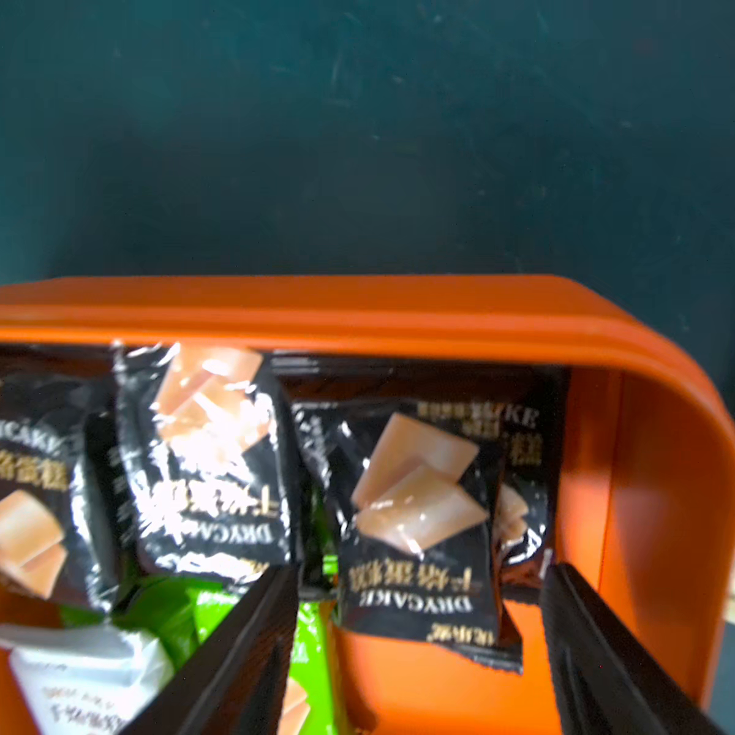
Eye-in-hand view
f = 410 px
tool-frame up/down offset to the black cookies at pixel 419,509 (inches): up by 0.8
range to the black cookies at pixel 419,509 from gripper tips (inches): 0.8
